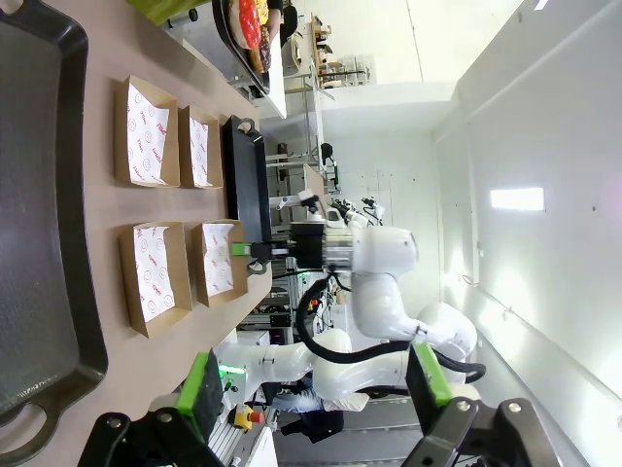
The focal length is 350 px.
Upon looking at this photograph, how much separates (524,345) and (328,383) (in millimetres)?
2780

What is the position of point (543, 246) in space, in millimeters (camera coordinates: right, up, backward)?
(1936, -69, -2477)

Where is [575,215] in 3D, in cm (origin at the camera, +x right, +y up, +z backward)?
(189.9, 16.3, -201.1)

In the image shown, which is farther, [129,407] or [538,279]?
[538,279]

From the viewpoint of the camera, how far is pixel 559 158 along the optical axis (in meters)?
2.148

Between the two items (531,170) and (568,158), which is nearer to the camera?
(568,158)

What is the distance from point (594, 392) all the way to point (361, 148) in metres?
4.026

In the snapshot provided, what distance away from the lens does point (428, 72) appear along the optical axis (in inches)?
158.63

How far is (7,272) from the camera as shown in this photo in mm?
222

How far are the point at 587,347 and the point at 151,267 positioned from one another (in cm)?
265.1

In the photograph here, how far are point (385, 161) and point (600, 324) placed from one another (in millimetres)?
3538

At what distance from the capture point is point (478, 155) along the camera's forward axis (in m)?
3.634

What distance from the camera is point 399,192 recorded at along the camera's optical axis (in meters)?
4.769

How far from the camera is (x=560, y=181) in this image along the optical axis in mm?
2172

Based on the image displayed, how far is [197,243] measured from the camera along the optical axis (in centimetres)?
59.3

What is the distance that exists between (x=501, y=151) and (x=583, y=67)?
1.491 m

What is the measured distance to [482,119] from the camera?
3423 millimetres

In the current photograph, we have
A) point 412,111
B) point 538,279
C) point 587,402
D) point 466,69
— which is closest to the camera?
point 587,402

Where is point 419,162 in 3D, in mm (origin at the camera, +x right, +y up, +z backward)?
(1522, 1051, -4688)

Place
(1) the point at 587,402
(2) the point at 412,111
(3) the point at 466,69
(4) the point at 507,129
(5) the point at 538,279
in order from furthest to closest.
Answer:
(2) the point at 412,111
(3) the point at 466,69
(4) the point at 507,129
(5) the point at 538,279
(1) the point at 587,402

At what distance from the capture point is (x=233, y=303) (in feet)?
2.554

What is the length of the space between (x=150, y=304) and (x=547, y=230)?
9.555ft

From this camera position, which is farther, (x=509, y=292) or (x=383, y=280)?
(x=509, y=292)
